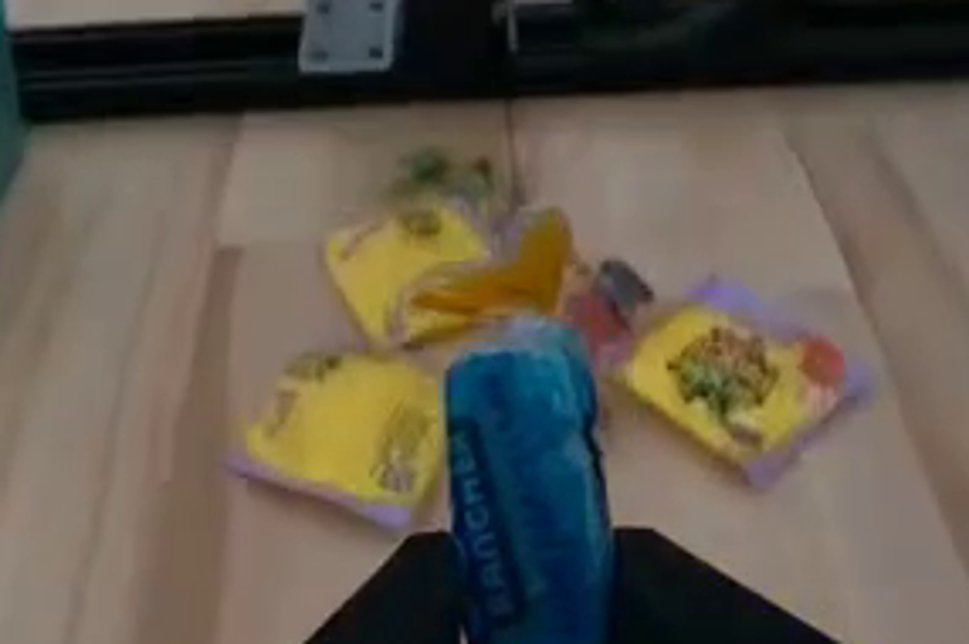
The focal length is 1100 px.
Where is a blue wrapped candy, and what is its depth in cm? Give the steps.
Position in the image: (520, 493)
Opposite edges: (453, 512), (604, 495)
Size in pixels = √((604 - 453)² + (512 - 495)²) = 152 px
Real size ≈ 1.4 cm
Depth = focal length · real size / size in pixels = 1100 · 1.4 / 152 = 10.1 cm
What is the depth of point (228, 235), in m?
0.512
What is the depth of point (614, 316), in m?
0.446
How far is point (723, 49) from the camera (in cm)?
57.1
